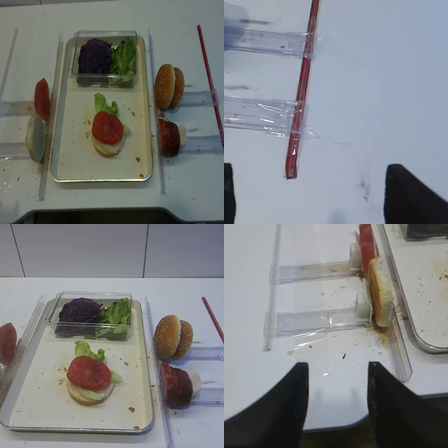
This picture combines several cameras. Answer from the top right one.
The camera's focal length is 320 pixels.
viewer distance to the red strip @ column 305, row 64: 37.6cm
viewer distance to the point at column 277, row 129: 32.3cm
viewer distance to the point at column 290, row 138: 31.9cm
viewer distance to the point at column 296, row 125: 32.9cm
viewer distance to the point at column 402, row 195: 10.2cm
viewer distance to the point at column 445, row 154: 33.0cm
